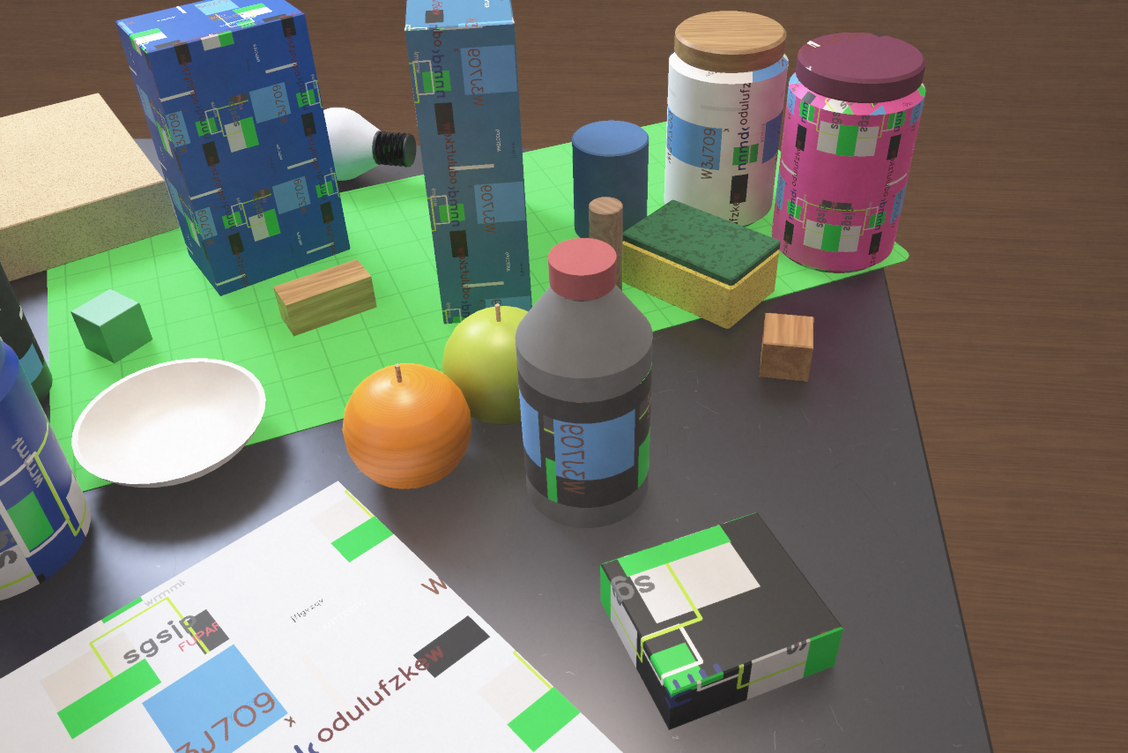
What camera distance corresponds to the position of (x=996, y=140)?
7.566ft

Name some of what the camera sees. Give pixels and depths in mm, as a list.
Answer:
- cube (112, 325): 610 mm

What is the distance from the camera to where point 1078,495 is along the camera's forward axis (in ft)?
4.79

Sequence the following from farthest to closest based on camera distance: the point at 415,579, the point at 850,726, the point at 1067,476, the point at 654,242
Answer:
the point at 1067,476 > the point at 654,242 > the point at 415,579 > the point at 850,726

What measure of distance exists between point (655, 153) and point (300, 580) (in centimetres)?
47.1

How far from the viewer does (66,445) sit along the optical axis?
56.6 centimetres

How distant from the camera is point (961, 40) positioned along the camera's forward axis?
2761 millimetres

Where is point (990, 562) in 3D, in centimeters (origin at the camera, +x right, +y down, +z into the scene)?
(57.9, 25.3, 137.1)

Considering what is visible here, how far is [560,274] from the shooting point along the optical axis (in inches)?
17.11

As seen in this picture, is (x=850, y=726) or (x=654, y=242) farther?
(x=654, y=242)

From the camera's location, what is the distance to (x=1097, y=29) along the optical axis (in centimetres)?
278.8

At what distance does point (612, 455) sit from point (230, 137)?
32.6 centimetres

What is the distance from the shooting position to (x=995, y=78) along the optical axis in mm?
2562

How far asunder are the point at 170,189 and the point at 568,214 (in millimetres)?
275

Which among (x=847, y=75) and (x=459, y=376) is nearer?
(x=459, y=376)

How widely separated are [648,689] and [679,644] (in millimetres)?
30

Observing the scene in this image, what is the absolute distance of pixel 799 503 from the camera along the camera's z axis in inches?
20.33

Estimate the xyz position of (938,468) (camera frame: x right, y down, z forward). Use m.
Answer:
(0.562, 0.138, 1.511)
